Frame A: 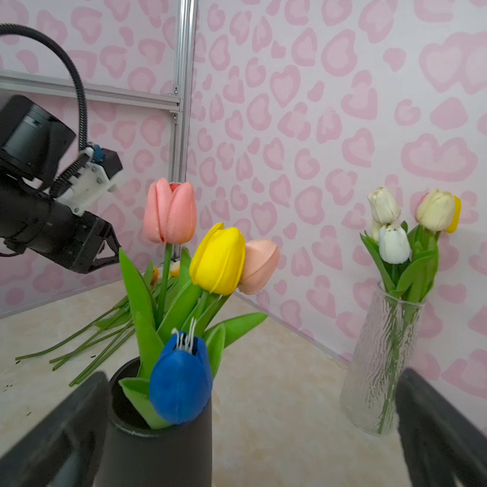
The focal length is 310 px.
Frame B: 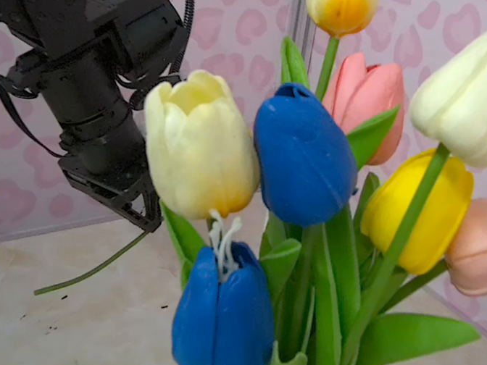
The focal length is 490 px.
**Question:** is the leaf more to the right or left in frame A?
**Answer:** Left.

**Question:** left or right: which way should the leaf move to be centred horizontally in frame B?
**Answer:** Left.

